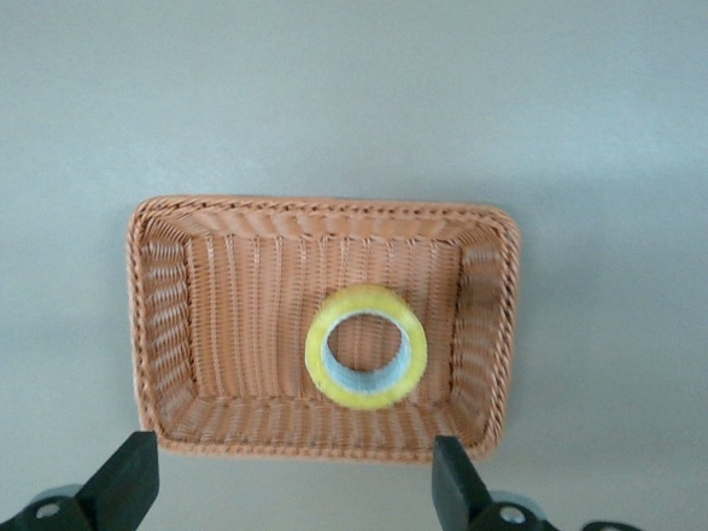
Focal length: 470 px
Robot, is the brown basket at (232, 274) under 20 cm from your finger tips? No.
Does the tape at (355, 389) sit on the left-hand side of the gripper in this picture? No.
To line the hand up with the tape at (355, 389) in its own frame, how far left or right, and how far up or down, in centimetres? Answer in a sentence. To center the tape at (355, 389) on the tool axis, the gripper moves 3.7 cm right and 5.9 cm down.
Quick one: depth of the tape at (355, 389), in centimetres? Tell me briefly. Approximately 44.0 cm.
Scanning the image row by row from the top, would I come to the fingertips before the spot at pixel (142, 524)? Yes.
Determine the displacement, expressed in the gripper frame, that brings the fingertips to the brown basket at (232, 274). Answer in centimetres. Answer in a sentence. It's 8.4 cm left, 4.6 cm up and 31.0 cm forward.
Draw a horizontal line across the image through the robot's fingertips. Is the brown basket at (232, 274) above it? Yes.
